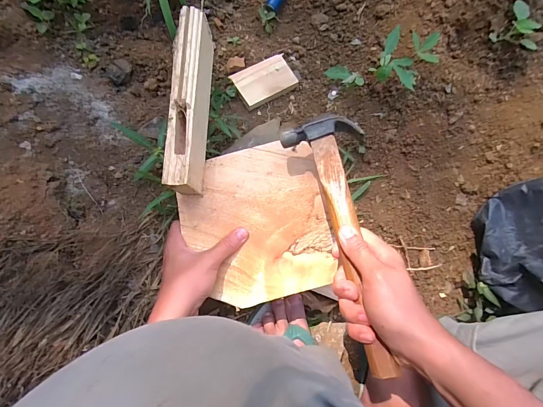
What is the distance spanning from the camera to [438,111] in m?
0.530

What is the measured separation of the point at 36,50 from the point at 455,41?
662mm

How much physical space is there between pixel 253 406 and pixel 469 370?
248mm

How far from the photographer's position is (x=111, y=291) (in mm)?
423

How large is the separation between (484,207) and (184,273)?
18.83 inches

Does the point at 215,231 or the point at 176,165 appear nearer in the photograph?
the point at 176,165

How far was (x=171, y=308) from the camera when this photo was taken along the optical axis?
351 mm

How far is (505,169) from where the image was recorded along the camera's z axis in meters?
0.542

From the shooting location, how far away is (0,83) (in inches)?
17.24

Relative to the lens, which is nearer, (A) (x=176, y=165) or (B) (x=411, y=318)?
(B) (x=411, y=318)

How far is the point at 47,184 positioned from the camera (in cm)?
42.2

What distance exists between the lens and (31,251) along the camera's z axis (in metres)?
0.393

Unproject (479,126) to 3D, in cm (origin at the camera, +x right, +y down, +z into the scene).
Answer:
(33.8, -12.4, 53.9)

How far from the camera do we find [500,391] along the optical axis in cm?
24.7

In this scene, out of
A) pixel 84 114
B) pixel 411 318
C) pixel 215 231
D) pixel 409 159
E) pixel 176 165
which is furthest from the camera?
pixel 409 159

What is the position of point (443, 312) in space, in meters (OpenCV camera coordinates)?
(0.289, 0.182, 0.557)

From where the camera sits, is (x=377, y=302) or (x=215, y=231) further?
(x=215, y=231)

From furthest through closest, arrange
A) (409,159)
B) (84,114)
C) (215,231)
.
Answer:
(409,159)
(84,114)
(215,231)

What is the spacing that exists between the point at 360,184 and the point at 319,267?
0.637 ft

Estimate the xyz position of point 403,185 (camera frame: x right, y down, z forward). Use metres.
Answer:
(0.216, -0.030, 0.543)

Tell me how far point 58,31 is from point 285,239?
494 mm

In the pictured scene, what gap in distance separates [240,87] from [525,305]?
54.7 cm

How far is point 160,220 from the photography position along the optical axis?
19.06 inches
